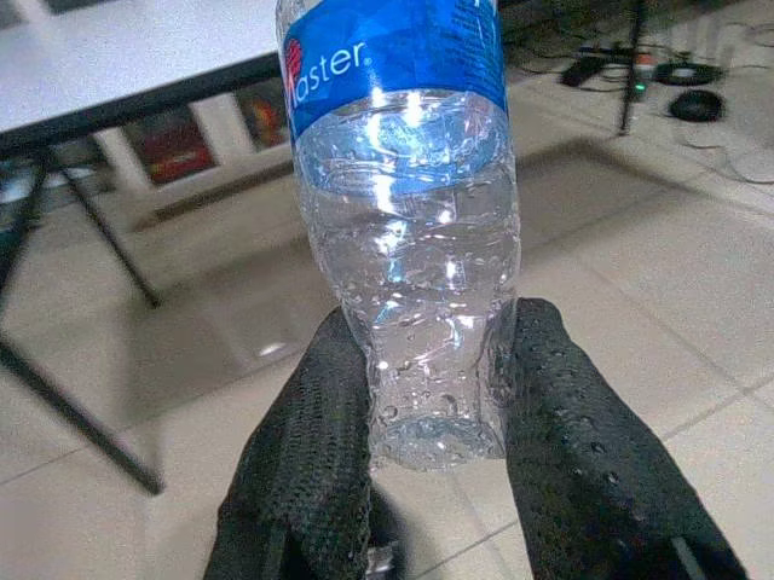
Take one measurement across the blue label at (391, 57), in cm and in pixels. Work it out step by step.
Actual span ≈ 4.0 cm
Edge pixels: (283, 72), (499, 43)
Span in pixels = √((499 − 283)² + (72 − 43)²) = 218 px
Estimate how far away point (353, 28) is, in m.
0.080
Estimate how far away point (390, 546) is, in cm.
68.3
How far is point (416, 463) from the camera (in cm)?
9.2
